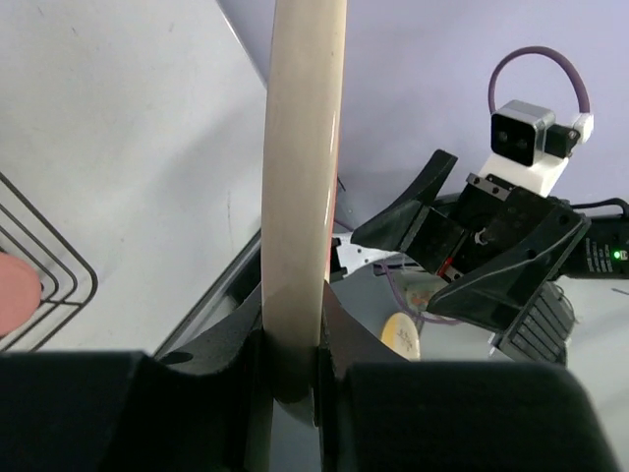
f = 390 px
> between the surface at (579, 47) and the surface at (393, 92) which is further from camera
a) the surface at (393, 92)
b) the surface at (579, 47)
a
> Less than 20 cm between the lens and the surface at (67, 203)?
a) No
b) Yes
a
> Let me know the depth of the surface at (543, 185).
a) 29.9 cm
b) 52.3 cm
a
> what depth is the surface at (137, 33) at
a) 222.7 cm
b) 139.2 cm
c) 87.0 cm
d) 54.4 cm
d
